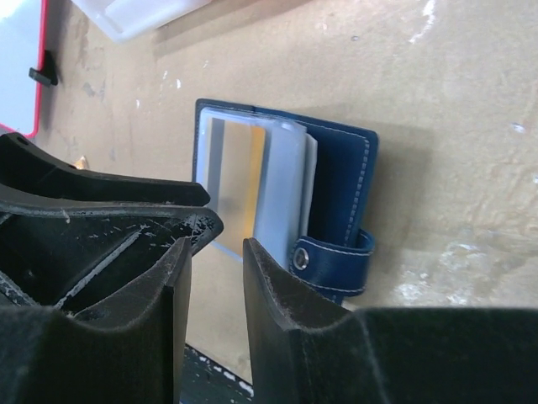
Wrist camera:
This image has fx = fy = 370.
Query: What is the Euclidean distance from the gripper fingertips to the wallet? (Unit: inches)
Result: I'd put it at 1.9 inches.
